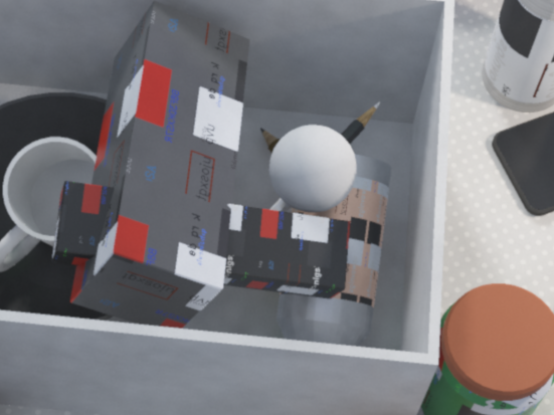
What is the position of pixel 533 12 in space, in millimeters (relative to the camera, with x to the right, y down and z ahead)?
(178, -136, 973)

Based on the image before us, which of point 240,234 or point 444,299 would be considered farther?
point 444,299

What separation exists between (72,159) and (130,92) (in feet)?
0.42

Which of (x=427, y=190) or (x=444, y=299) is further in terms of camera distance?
(x=444, y=299)

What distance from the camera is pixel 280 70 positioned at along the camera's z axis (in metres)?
1.02

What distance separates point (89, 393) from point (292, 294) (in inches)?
5.94

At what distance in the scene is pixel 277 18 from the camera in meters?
0.96

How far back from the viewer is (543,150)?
1063 millimetres

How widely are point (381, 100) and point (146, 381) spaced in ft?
0.97

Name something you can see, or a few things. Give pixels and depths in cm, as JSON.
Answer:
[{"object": "jar", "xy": [491, 368], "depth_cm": 84.8}, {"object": "box", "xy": [167, 170], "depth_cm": 86.6}]

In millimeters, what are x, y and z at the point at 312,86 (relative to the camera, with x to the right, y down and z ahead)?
(26, -90, 1038)

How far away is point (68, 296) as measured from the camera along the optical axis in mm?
996

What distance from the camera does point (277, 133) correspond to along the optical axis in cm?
106.6

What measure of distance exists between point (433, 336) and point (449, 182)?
10.11 inches

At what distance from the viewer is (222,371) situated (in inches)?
33.87

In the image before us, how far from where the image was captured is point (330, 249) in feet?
2.90

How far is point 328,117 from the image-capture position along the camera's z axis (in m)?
1.07
